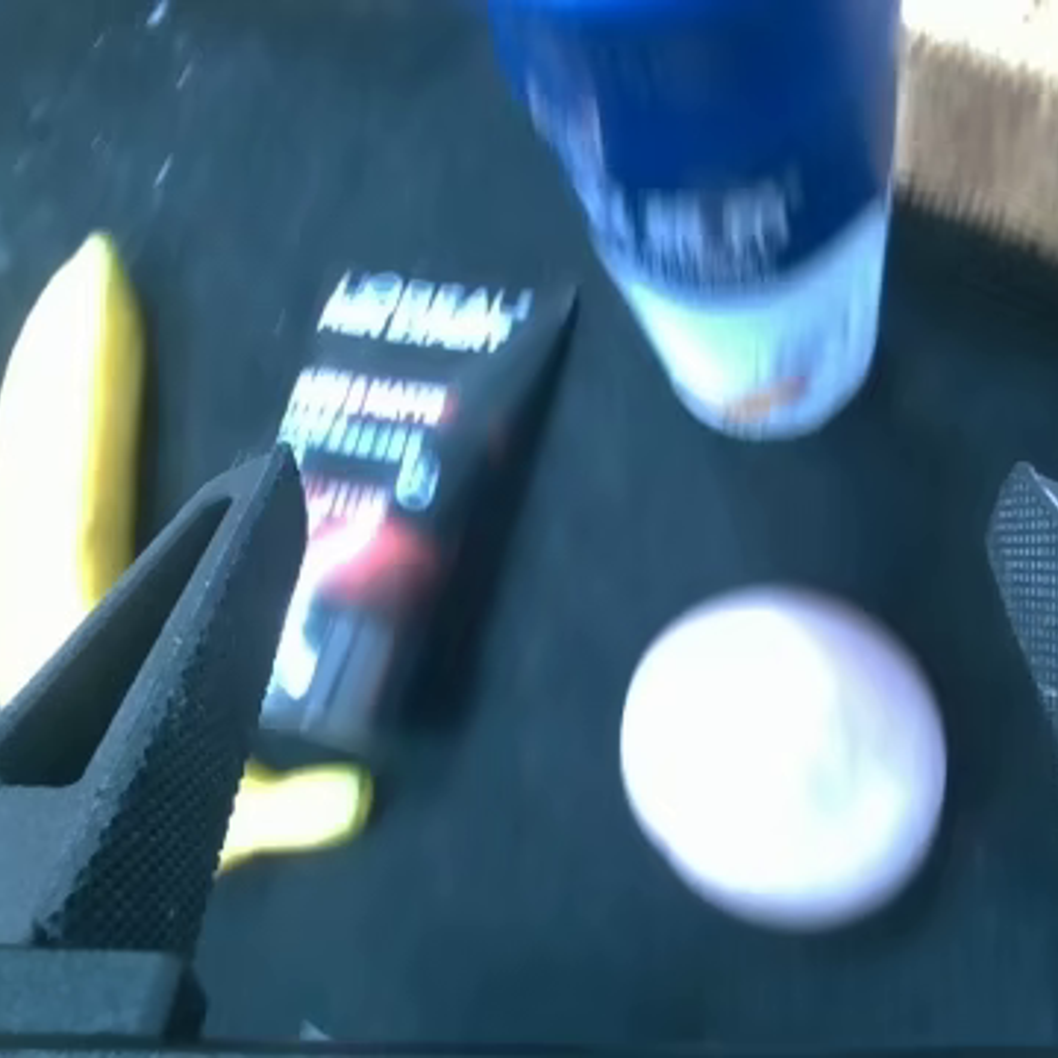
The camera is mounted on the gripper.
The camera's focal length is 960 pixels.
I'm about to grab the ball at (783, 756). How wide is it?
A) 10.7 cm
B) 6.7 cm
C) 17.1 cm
B)

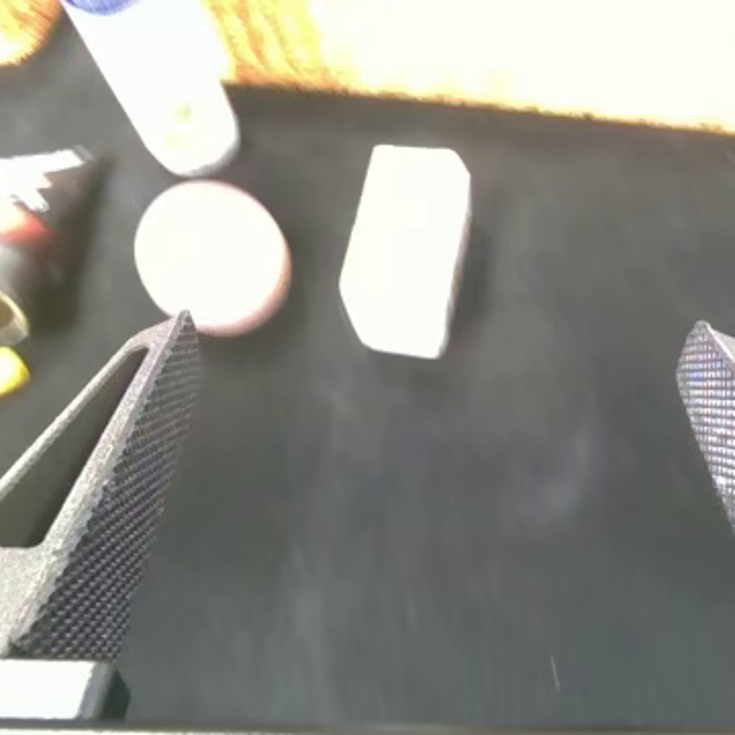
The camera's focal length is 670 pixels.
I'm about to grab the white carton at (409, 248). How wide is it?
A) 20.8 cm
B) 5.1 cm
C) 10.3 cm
B)

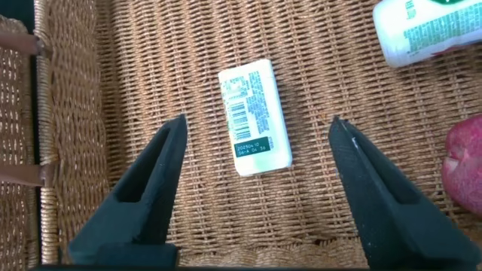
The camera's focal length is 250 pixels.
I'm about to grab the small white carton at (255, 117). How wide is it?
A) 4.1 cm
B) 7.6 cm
A)

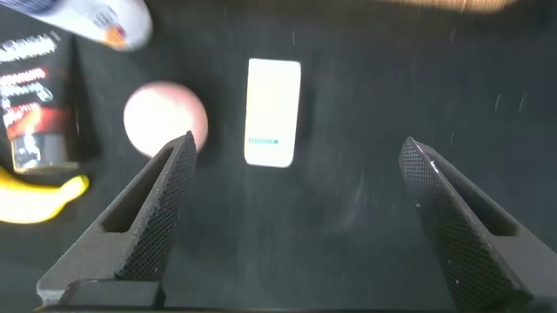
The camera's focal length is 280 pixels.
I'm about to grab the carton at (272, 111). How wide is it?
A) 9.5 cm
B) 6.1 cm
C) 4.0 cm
C)

